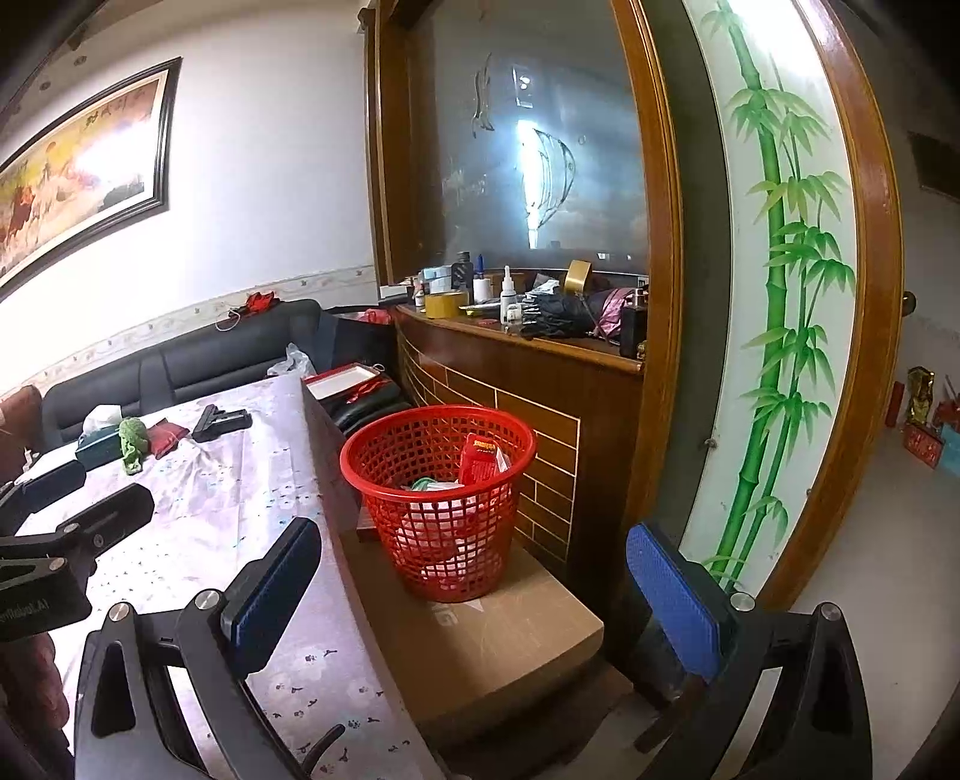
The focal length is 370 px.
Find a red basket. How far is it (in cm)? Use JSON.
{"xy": [441, 498], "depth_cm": 29.6}
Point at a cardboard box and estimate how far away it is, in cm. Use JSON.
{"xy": [480, 648], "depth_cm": 33.5}
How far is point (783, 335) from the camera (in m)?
0.340
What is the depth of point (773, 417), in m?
0.381
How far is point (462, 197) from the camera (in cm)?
97.6
